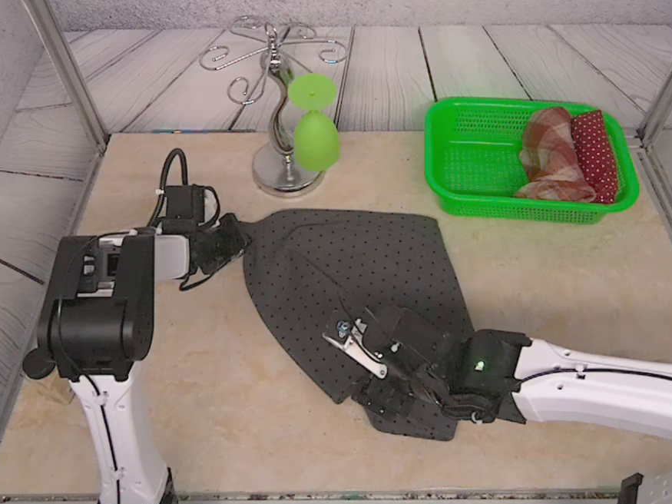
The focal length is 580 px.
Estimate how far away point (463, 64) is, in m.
1.151
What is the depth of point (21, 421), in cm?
85.8
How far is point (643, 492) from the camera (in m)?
0.647
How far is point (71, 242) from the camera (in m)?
0.590
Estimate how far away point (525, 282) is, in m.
1.008
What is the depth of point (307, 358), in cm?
90.3
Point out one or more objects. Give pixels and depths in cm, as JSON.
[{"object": "red dotted rolled skirt", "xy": [594, 154], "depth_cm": 107.1}, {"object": "green plastic wine glass", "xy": [315, 145], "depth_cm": 99.1}, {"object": "green plastic basket", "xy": [474, 167], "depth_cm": 117.9}, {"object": "silver wire glass rack", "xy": [276, 173], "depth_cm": 116.7}, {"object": "brown plaid rolled skirt", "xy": [549, 154], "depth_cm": 106.2}]
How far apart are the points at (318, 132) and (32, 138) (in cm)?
51.3
